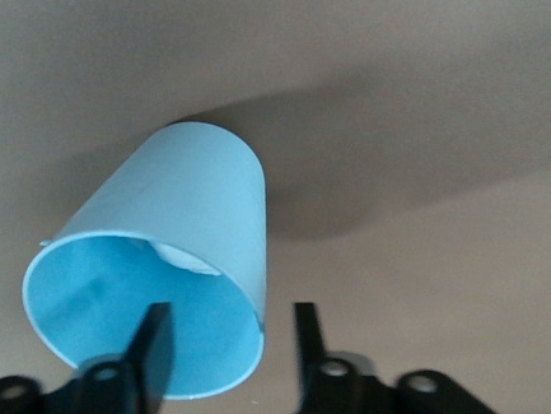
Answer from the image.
**Locate the cup and estimate the distance from the camera (cm).**
<185, 208>, 15 cm

